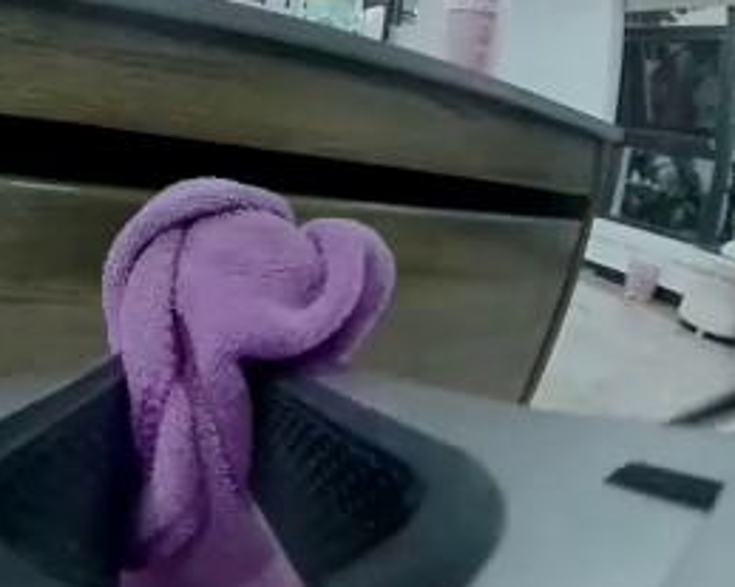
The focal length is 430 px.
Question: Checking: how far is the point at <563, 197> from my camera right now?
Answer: 40.0 cm

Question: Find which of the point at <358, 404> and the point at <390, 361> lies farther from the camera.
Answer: The point at <390, 361>

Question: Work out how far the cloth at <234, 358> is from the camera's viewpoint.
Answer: 9.0 cm

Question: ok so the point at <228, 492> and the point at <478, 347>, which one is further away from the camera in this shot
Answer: The point at <478, 347>

